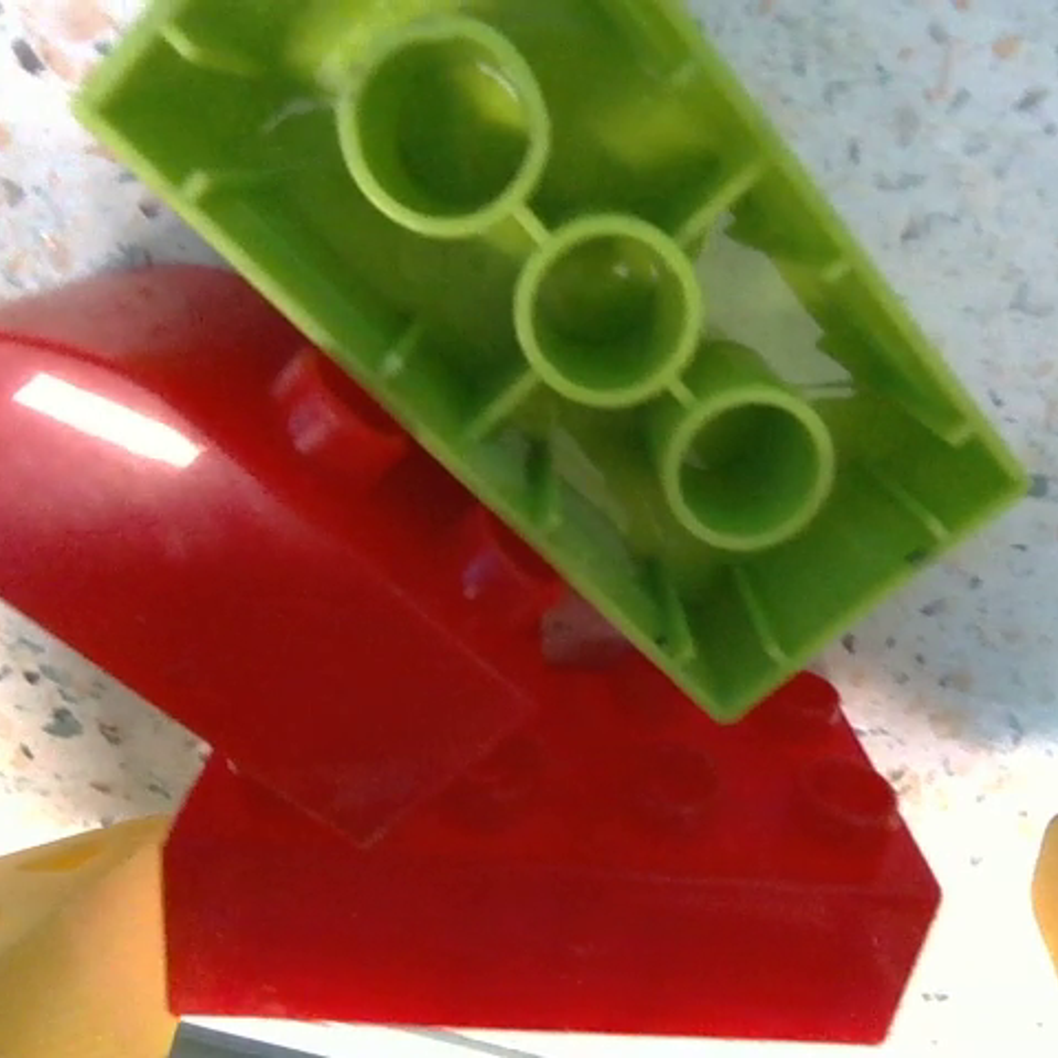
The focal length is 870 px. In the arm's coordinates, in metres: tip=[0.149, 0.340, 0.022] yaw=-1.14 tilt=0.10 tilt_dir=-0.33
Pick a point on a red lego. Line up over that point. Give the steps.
Red lego: at (452, 838)
Where the gripper would land: (620, 858)
Offset right in the picture ≈ -0.015 m
Offset up in the picture ≈ 0.017 m
Picture right, in the arm's axes = (cos(yaw), sin(yaw)) = (cos(-1.14), sin(-1.14)) = (0.418, -0.909)
Picture up, in the arm's axes = (-sin(yaw), cos(yaw)) = (0.909, 0.418)
Move = offset right · picture right + offset up · picture up = -0.015 · (0.418, -0.909) + 0.017 · (0.909, 0.418) = (0.009, 0.021) m
Goal = tip + move = (0.149, 0.340) + (0.009, 0.021) = (0.158, 0.361) m
Length of the move = √(0.009² + 0.021²) = 0.023 m
Lined up before moving (within 0.02 m)? 0.023 ≥ 0.02, so no
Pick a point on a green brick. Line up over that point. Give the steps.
Green brick: at (560, 309)
Where the gripper would land: (620, 858)
Offset right in the picture ≈ -0.004 m
Offset up in the picture ≈ 0.058 m
Picture right, in the arm's axes = (cos(yaw), sin(yaw)) = (cos(-1.14), sin(-1.14)) = (0.418, -0.909)
Picture up, in the arm's axes = (-sin(yaw), cos(yaw)) = (0.909, 0.418)
Move = offset right · picture right + offset up · picture up = -0.004 · (0.418, -0.909) + 0.058 · (0.909, 0.418) = (0.051, 0.028) m
Goal = tip + move = (0.149, 0.340) + (0.051, 0.028) = (0.200, 0.368) m
Length of the move = √(0.051² + 0.028²) = 0.058 m
Lined up before moving (within 0.02 m)? 0.058 ≥ 0.02, so no
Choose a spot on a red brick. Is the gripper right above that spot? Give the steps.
Red brick: at (296, 640)
Where the gripper would land: (620, 858)
Offset right in the picture ≈ -0.024 m
Offset up in the picture ≈ 0.039 m
Picture right, in the arm's axes = (cos(yaw), sin(yaw)) = (cos(-1.14), sin(-1.14)) = (0.418, -0.909)
Picture up, in the arm's axes = (-sin(yaw), cos(yaw)) = (0.909, 0.418)
Move = offset right · picture right + offset up · picture up = -0.024 · (0.418, -0.909) + 0.039 · (0.909, 0.418) = (0.025, 0.038) m
Goal = tip + move = (0.149, 0.340) + (0.025, 0.038) = (0.174, 0.378) m
Length of the move = √(0.025² + 0.038²) = 0.045 m
Lined up (within 0.02 m)? 0.045 ≥ 0.02, so no
